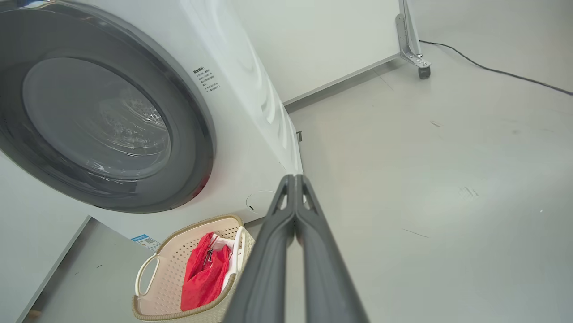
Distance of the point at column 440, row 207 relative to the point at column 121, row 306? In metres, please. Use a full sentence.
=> A string stretched from the point at column 121, row 306 to the point at column 440, row 207 would measure 1.049 m.
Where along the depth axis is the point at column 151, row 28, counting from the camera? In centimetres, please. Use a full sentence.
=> From the lens, the point at column 151, row 28 is about 35.7 cm away.
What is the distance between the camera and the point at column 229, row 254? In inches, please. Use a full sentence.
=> Along the camera's viewing axis, the point at column 229, row 254 is 23.6 in out.
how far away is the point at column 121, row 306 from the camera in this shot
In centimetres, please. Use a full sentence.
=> In this image, the depth of the point at column 121, row 306 is roughly 74.6 cm.
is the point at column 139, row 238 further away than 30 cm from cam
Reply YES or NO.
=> YES.
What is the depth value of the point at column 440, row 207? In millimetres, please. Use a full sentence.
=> Seen from the camera, the point at column 440, row 207 lies at a depth of 510 mm.
